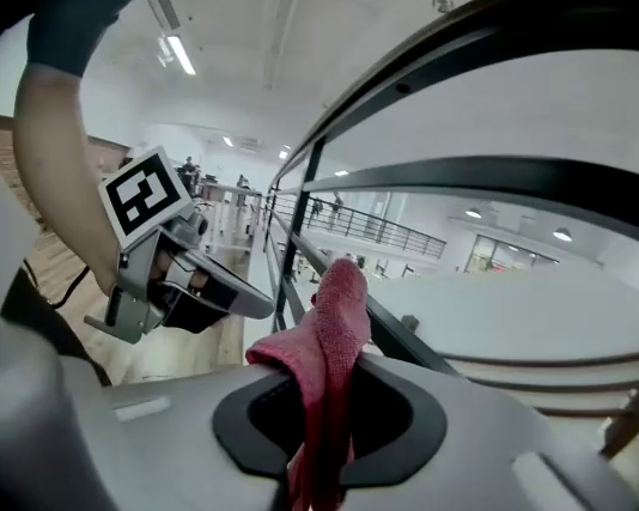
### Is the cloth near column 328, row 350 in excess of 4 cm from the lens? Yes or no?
Yes

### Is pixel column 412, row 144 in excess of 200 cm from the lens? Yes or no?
Yes

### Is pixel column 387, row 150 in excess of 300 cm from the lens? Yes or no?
Yes

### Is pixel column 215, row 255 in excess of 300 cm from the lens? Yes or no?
No

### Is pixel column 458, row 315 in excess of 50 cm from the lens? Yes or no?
Yes

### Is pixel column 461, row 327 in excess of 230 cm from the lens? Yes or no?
No

